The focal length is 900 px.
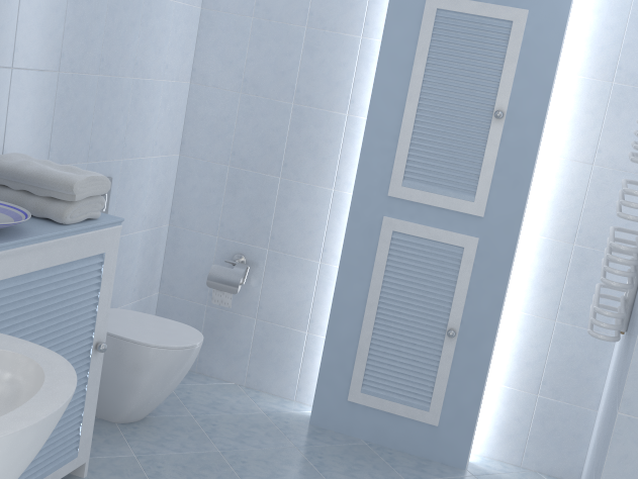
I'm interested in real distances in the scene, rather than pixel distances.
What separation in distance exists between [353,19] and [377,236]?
0.94m

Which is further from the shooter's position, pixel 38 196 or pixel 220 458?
pixel 220 458

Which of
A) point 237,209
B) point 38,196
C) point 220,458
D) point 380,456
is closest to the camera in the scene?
point 38,196

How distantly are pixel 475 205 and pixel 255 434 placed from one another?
1.30 m

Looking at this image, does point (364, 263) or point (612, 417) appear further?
point (364, 263)

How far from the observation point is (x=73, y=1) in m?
3.13

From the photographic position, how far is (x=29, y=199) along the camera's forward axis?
107 inches

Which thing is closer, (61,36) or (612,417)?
(612,417)

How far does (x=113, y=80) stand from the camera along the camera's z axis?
348cm

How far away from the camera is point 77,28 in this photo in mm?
3186

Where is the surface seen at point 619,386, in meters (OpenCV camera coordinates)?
(0.98, 0.48, 2.88)

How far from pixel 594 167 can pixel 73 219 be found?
2.05 m

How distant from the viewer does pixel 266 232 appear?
407 cm

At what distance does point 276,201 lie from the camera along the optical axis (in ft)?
13.3

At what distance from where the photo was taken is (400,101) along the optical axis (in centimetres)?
360

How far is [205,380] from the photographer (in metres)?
4.20

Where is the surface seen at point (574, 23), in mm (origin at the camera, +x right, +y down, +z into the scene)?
(1018, -859, 3539)

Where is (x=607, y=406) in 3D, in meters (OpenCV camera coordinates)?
(1.05, 0.61, 3.22)

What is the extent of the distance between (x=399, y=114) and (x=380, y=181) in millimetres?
282

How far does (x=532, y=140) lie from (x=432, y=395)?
1121 mm

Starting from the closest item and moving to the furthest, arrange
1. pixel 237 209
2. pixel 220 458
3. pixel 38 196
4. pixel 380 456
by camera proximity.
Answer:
1. pixel 38 196
2. pixel 220 458
3. pixel 380 456
4. pixel 237 209

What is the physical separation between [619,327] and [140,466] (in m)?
1.75

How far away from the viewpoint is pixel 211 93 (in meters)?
4.07
